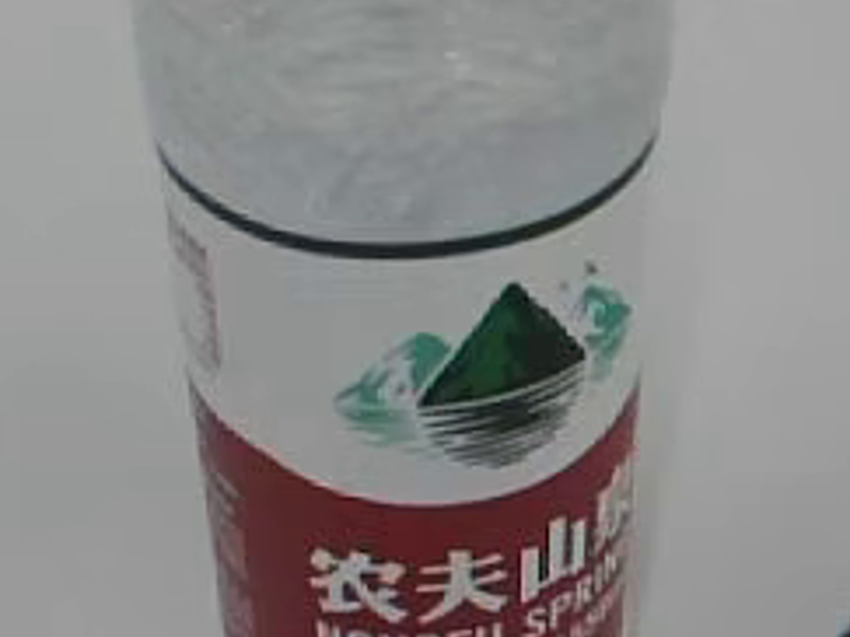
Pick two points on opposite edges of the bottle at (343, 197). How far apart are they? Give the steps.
Real size ≈ 5.5 cm
Edge pixels: (169, 197), (641, 197)
Size in the image = 641 − 169 = 472 px
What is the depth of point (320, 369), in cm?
20.1
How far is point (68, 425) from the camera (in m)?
0.350
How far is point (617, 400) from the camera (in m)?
0.220
